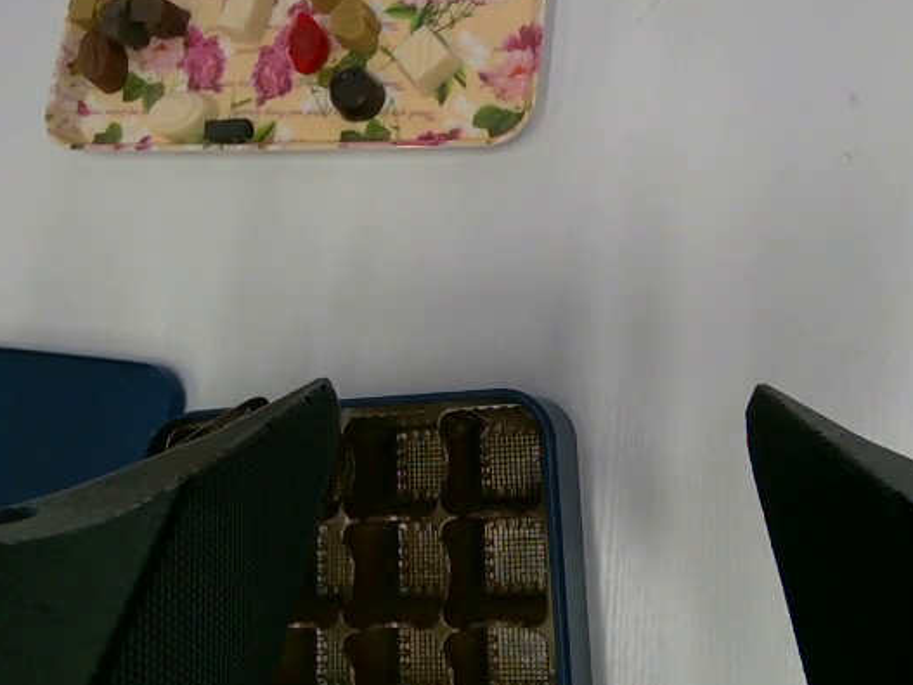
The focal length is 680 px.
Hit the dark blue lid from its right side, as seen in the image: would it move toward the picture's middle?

no

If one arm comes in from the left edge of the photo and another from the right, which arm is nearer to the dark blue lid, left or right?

left

